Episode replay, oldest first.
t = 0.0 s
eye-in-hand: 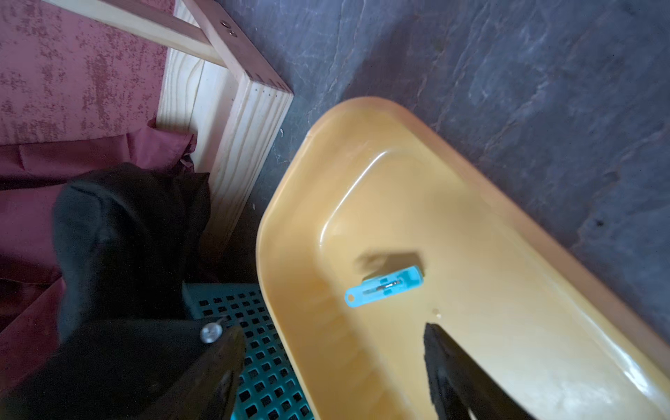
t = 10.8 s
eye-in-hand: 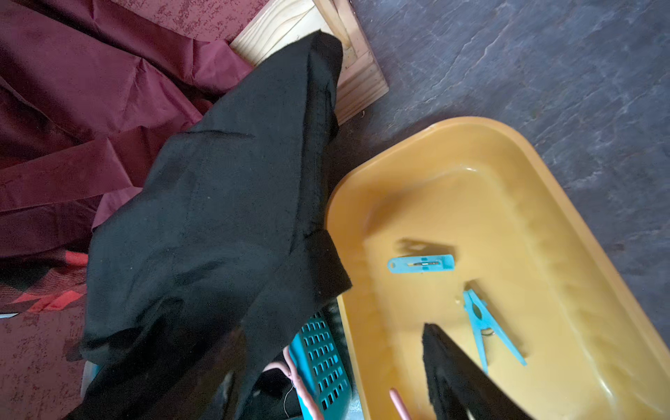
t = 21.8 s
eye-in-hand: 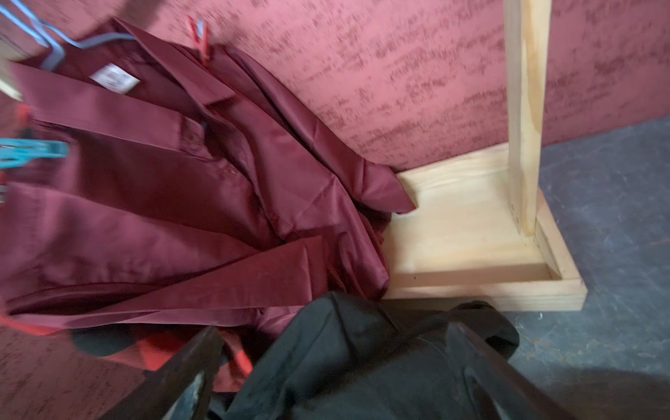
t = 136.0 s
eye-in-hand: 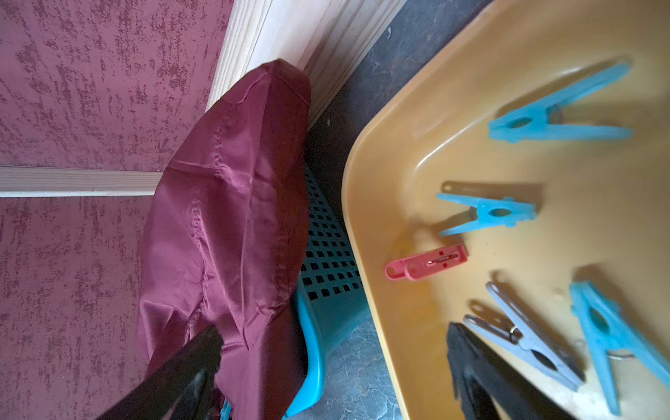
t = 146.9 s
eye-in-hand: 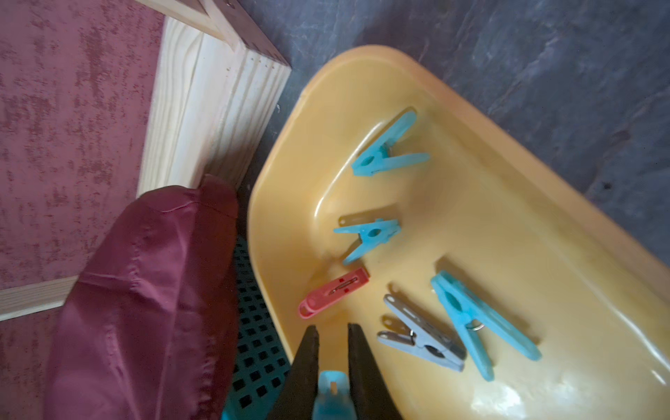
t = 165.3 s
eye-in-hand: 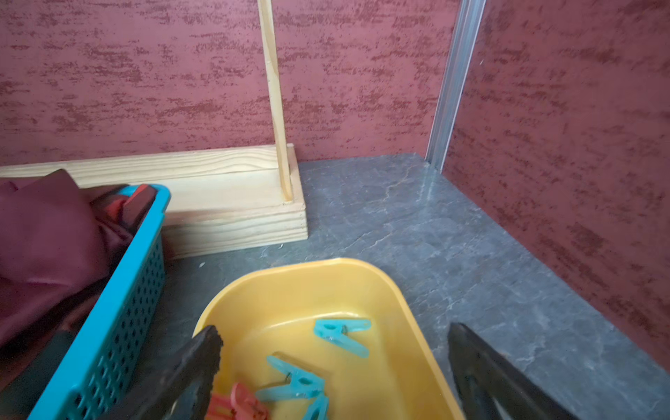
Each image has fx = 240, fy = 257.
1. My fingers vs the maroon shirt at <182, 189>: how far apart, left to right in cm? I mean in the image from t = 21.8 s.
17.9 cm to the left
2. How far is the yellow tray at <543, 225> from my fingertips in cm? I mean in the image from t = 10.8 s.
Around 16.9 cm
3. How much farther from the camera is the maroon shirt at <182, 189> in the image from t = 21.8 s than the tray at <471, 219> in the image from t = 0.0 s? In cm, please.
13.5 cm
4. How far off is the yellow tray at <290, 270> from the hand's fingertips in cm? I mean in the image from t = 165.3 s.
Around 13.0 cm
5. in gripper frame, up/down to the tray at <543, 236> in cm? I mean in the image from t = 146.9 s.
2.3 cm up
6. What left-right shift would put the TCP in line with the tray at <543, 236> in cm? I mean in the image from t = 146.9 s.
10.5 cm to the right
